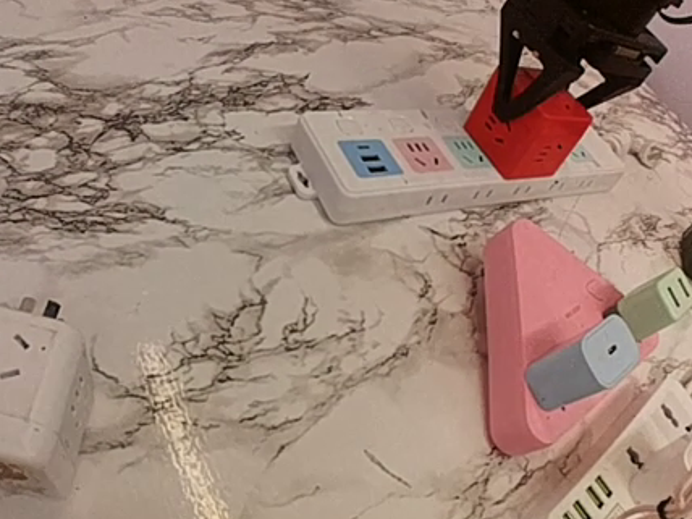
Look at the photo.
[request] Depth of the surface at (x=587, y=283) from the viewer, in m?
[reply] I'd say 0.313 m.
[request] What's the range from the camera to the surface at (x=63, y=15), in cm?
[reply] Close to 40.5 cm.
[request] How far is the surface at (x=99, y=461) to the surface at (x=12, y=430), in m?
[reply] I get 0.062 m.
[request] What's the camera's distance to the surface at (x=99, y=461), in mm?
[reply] About 208 mm from the camera.
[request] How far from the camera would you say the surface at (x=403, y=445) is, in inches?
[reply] It's 10.1 in away.
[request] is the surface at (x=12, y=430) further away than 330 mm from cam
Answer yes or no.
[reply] No
